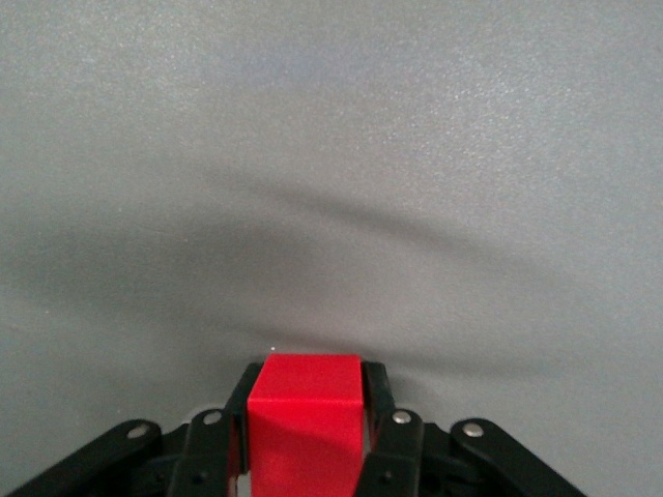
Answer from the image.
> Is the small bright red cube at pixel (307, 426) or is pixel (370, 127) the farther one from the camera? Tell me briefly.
Pixel (370, 127) is the more distant one.
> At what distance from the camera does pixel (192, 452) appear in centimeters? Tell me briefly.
It's 9.5 cm away.
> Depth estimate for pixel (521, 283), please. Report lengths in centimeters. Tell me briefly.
Roughly 15.3 cm.
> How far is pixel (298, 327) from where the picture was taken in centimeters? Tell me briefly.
It's about 15.5 cm away.
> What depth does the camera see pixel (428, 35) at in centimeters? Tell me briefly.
14.3 cm or so.
